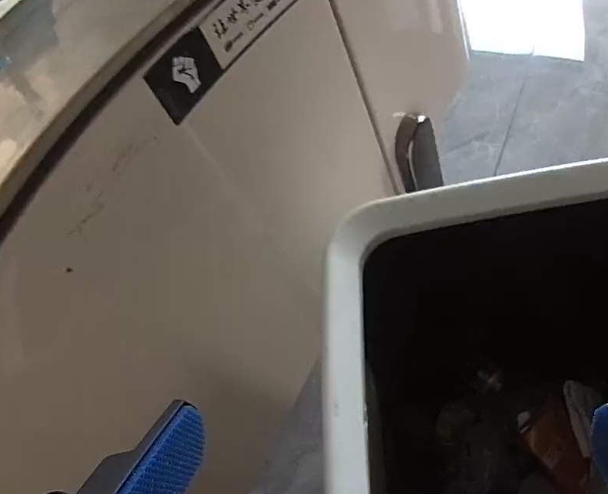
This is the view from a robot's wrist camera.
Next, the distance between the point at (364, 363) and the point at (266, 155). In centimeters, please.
Best guess: 11.4 centimeters.
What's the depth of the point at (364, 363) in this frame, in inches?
About 7.5 inches.
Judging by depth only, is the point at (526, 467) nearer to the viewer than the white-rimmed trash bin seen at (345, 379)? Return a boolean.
false
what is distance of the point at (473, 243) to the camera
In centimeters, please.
Roughly 22.0 centimeters from the viewpoint.
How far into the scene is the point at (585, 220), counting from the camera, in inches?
I'd estimate 7.9 inches.
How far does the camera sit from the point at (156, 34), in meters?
Estimated at 0.165 meters.
